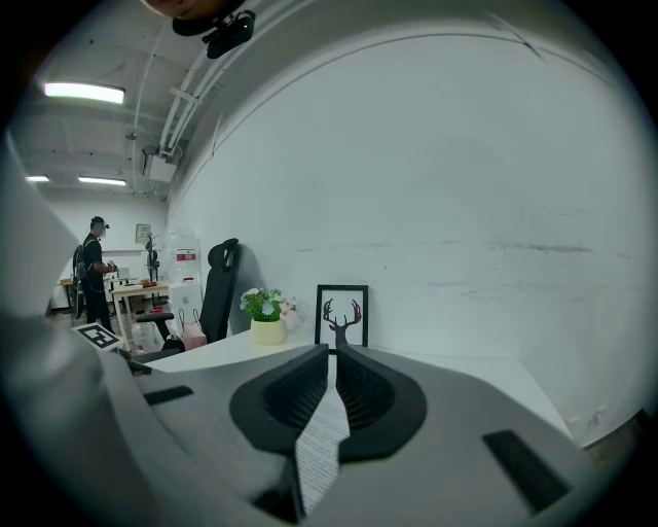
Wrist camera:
Operator: Find the real distance, not the image one, between the point at (x=388, y=332) and the point at (x=228, y=138).
Robot: Close to 1779 mm.
Operator: How far is the point at (x=242, y=186) from where the picture was taken?
Robot: Looks like 796 mm.
Operator: The point at (x=320, y=297): more than 1000 mm from the lens or not? Reply YES or NO.
Robot: NO
Operator: Which lies at the greater depth: the point at (x=228, y=138) or the point at (x=287, y=255)?
Robot: The point at (x=228, y=138) is more distant.
